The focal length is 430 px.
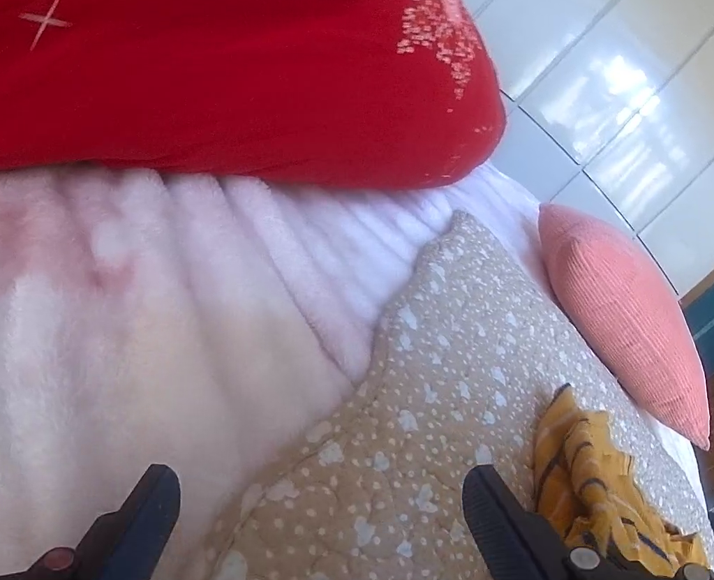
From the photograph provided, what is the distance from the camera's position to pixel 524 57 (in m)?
1.73

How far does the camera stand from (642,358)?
20.31 inches

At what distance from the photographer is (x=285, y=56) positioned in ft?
0.58

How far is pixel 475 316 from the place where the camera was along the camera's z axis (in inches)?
13.77

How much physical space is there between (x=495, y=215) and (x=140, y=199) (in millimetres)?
664

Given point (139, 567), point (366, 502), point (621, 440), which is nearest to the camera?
point (139, 567)

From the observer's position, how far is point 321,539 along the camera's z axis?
13.2 cm

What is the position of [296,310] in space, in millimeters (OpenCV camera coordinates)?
(-31, 10, 215)

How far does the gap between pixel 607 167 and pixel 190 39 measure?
6.958 feet

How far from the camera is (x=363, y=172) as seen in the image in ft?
0.99

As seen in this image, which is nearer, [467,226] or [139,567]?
[139,567]

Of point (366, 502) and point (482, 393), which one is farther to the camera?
point (482, 393)

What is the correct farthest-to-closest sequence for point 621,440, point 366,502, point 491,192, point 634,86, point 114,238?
point 634,86 → point 491,192 → point 621,440 → point 114,238 → point 366,502

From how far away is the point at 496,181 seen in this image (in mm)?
1040

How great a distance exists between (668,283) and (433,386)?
223.7 centimetres

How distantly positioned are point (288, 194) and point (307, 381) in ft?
0.52

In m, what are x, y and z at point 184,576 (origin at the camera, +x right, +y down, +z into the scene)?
(-0.050, 0.083, 0.098)

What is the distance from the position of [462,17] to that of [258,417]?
306 mm

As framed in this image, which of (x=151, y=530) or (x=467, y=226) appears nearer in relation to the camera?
(x=151, y=530)

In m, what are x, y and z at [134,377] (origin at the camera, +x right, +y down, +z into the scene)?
(-0.081, 0.030, 0.139)

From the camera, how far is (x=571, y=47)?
1.61 m

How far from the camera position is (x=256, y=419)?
15.7 centimetres

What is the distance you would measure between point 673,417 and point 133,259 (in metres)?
0.72
